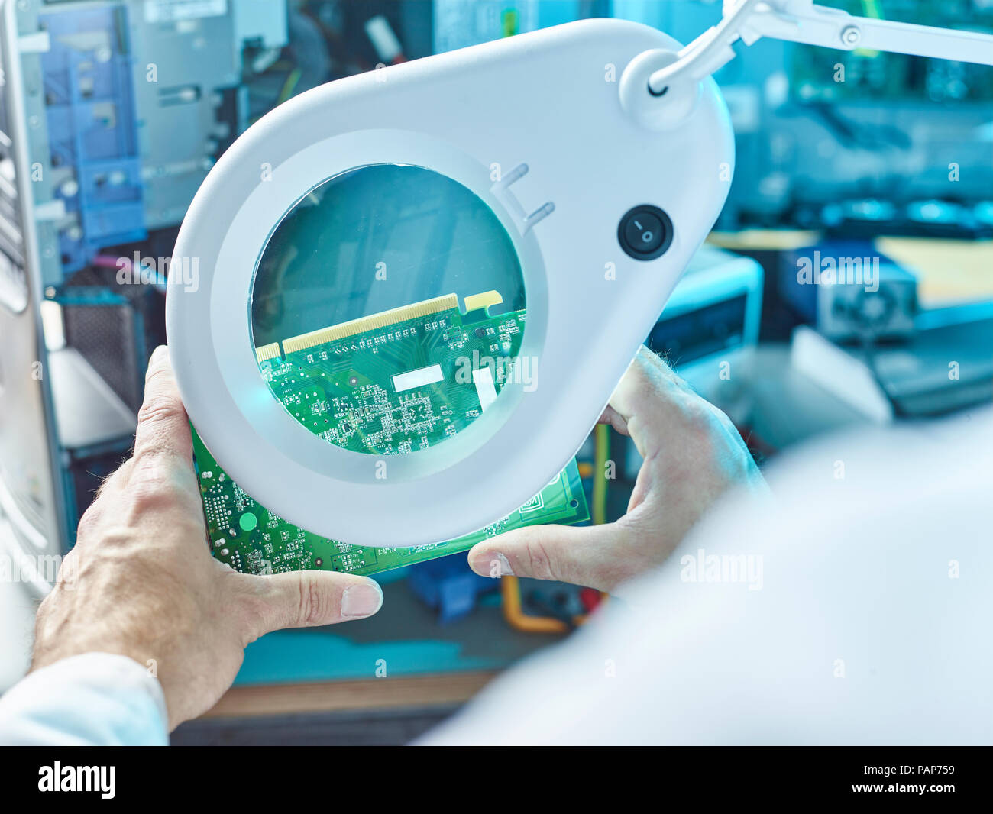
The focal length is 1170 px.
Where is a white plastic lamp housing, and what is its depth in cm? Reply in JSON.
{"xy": [551, 250], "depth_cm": 44.5}
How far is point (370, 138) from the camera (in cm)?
44.5
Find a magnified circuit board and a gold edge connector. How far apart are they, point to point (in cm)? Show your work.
Magnified circuit board: at (381, 417), depth ≈ 49.5 cm
Gold edge connector: at (370, 321), depth ≈ 49.7 cm
Gap in the image plane ≈ 4.1 cm
Depth gap = 49.7 - 49.5 = 0.2 cm
Distance = √(gap in the image plane² + depth gap²) = √(4.1² + 0.2²) = 4.1 cm
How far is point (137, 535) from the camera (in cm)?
48.5
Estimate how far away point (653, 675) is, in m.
0.608
